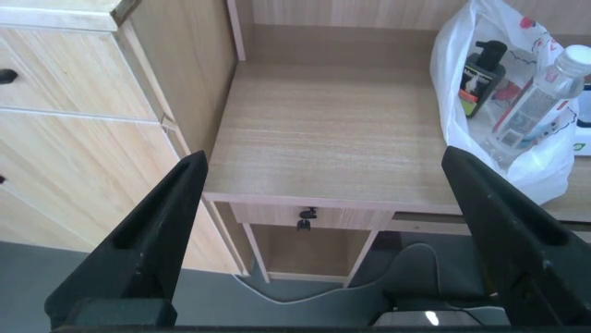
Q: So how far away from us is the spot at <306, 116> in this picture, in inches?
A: 22.5 inches.
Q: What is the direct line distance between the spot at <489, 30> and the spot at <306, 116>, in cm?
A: 36.7 centimeters.
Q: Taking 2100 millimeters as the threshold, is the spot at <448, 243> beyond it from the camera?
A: No.
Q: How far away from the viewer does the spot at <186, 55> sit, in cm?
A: 44.8 centimeters.
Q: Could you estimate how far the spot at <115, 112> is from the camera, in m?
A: 0.407 meters.
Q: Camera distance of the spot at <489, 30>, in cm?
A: 55.2 centimeters.
